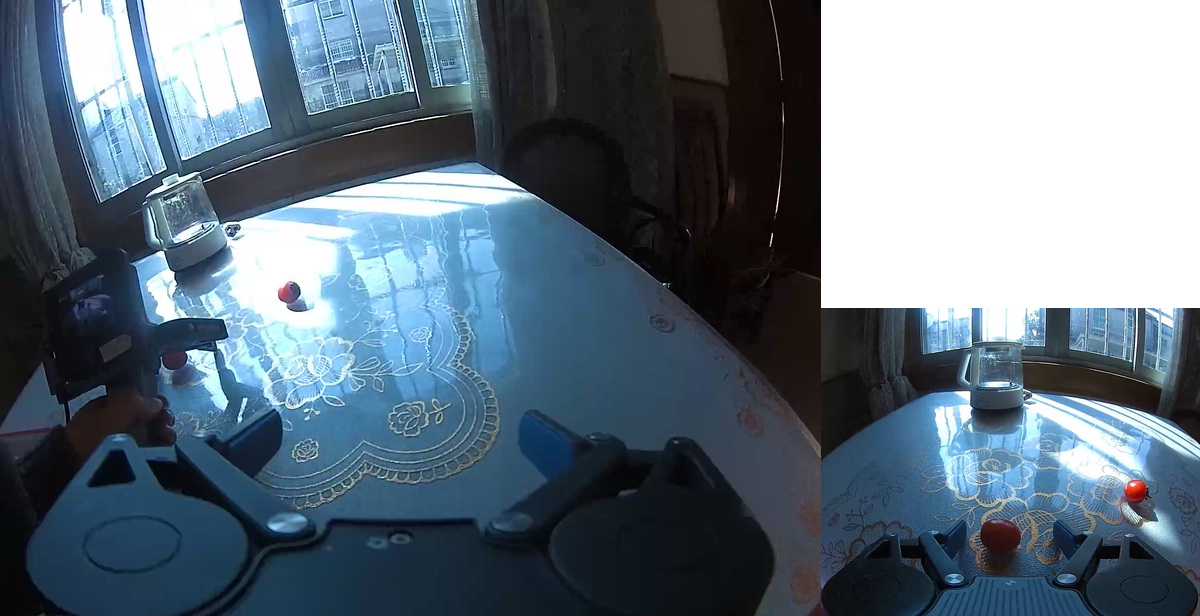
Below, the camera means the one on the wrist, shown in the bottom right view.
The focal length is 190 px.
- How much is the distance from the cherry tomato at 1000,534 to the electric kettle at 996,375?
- About 37.9 cm
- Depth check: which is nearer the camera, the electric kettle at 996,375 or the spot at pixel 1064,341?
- The electric kettle at 996,375
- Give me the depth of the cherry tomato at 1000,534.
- About 13.0 cm
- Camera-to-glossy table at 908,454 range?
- About 26.8 cm
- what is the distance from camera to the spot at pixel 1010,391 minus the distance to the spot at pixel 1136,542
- About 32.0 cm
